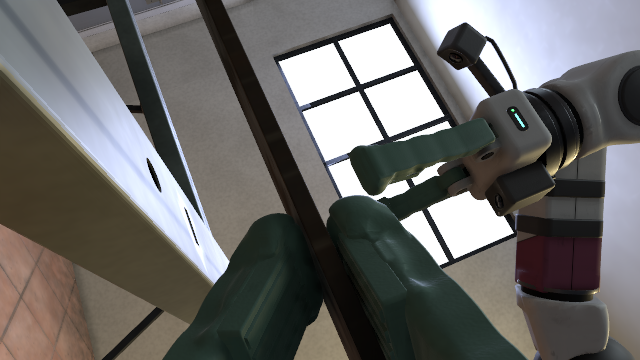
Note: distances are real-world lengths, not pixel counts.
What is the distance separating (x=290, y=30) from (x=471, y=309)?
3705 millimetres

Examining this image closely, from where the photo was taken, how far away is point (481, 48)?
373 millimetres

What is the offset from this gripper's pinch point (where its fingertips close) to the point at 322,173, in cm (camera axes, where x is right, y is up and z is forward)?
(1.4, 6.0, 305.8)

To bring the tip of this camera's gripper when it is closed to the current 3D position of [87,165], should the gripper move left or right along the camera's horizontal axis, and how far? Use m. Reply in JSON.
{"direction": "left", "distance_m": 0.070}

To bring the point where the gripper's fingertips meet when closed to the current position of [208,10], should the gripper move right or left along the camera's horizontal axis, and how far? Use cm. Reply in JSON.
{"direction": "left", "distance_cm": 3.4}

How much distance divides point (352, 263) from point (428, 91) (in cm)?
354.3

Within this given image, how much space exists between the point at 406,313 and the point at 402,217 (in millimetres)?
311

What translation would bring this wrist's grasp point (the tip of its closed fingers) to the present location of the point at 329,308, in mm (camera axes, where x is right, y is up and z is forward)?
(1, -15, 1)

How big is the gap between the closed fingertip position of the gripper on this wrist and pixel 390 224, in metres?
0.03

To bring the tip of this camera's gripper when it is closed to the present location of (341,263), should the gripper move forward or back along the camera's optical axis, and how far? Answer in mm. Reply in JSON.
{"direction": "back", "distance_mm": 20}

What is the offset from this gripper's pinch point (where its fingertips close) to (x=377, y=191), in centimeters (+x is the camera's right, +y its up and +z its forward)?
(3.2, 1.2, 15.8)

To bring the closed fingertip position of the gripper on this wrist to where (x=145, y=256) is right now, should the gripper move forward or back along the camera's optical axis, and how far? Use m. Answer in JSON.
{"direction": "forward", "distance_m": 0.098}

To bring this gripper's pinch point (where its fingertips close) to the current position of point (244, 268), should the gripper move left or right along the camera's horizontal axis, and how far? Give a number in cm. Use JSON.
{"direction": "left", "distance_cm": 1.9}

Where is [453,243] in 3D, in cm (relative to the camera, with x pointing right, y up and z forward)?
(81.5, -38.8, 309.6)

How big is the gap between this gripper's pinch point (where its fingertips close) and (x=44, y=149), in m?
0.08

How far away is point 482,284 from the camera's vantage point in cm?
293.1

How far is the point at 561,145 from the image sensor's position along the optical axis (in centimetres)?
34.8

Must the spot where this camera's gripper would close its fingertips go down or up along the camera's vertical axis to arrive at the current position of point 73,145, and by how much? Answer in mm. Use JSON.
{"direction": "up", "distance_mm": 28}

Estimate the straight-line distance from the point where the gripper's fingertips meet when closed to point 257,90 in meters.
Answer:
0.05

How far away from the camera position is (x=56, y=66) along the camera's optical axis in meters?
0.15
